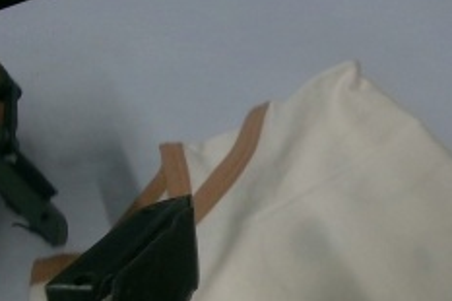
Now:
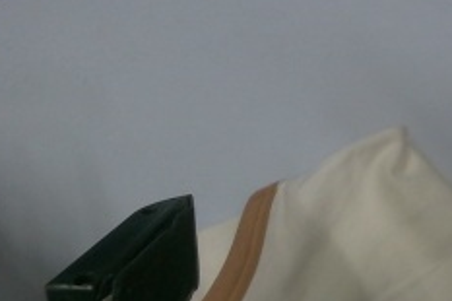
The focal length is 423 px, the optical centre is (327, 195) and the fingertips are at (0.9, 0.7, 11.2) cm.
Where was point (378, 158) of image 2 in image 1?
[340, 81]
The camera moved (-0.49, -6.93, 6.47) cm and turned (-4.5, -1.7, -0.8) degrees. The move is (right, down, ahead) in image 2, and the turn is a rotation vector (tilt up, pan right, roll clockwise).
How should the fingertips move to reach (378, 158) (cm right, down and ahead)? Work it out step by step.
Same point in image 1: (340, 81)
Lens distortion: small
With the camera's turn undone = (340, 81) rotated by (4.5, 1.7, 0.8) degrees = (355, 45)
Shift in y = 45 - 158 = -113 px
Pixels from centre = 45 - 195 = -150 px
Depth = (focal length · move down - pixels from centre · move ahead) / shift = (423 · (-6.93) - (-150) · 6.47) / (-113) = (-2931.39 - (-970.5)) / (-113) = -1960.89 / (-113) = 17.4 cm
Right of the camera = (x - centre x) · depth / focal length = (378 - 327) · 17.4 / 423 = 2.1 cm
Down from the camera = (y - centre y) · depth / focal length = (158 - 195) · 17.4 / 423 = -1.5 cm
From the fingertips = (right, down, depth) - fingertips = (2.1, -1.5, 17.4) - (0.9, 0.7, 11.2) = (1.2, -2.2, 6.2) cm
Is that point where the fingertips would close? no
